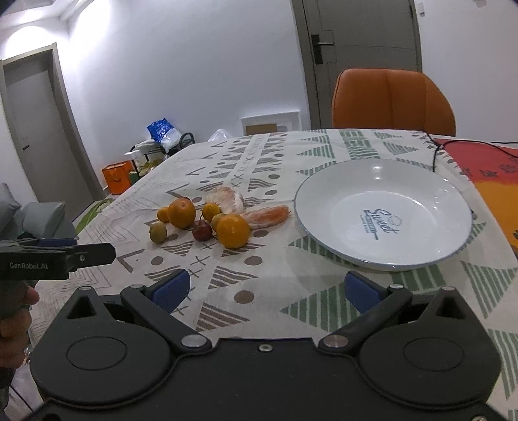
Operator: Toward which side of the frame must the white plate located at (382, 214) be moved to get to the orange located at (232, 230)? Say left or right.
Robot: Left.
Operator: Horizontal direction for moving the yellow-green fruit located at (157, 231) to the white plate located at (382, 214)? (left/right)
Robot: Right.
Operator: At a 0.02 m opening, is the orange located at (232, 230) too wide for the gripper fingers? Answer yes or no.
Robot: Yes.
